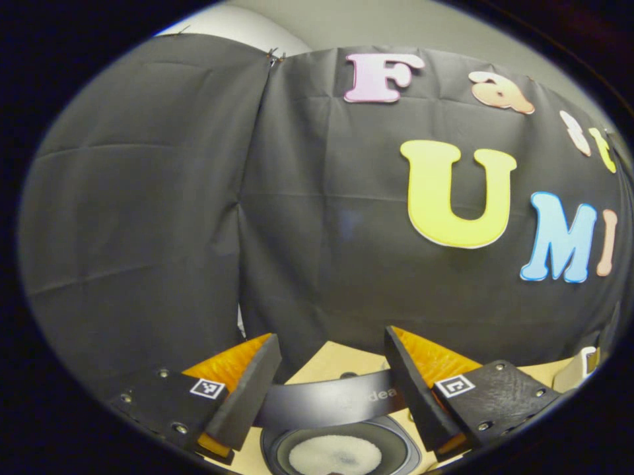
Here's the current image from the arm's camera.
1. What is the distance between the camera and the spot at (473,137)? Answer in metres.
Estimated at 0.415 m.
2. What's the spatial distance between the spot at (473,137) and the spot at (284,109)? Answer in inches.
Estimated: 25.1 in.
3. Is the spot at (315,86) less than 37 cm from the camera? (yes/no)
No.
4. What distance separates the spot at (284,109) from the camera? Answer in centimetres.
About 62.8 cm.
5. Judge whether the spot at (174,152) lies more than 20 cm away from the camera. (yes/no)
Yes.
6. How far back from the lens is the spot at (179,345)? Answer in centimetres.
50.8 cm or so.
